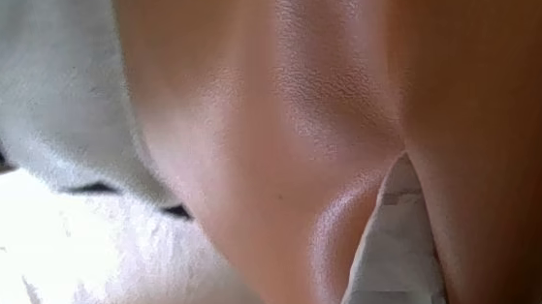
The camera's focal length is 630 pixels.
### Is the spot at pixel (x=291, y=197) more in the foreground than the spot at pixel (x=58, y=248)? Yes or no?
Yes

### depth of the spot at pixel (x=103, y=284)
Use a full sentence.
The spot at pixel (x=103, y=284) lies at roughly 112.5cm from the camera.

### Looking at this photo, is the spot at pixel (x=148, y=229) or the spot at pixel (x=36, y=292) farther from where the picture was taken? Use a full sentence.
Of the spot at pixel (x=148, y=229) and the spot at pixel (x=36, y=292), the more distant from the viewpoint is the spot at pixel (x=36, y=292).

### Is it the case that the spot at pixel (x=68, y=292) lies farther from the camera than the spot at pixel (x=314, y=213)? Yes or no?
Yes

